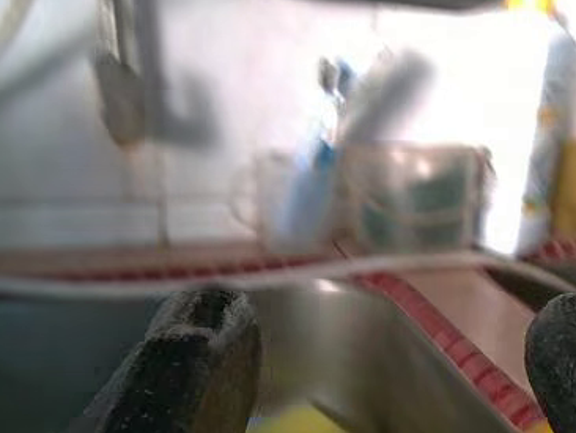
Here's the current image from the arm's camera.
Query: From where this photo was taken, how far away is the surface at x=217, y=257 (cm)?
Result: 53.7 cm
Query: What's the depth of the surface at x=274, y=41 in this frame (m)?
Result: 0.550 m
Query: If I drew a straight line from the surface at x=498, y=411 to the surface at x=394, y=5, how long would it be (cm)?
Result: 37.3 cm
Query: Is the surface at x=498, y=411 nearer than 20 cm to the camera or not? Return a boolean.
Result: False
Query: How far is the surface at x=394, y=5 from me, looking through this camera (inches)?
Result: 22.3 in
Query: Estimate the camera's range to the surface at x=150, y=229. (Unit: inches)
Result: 22.3 in
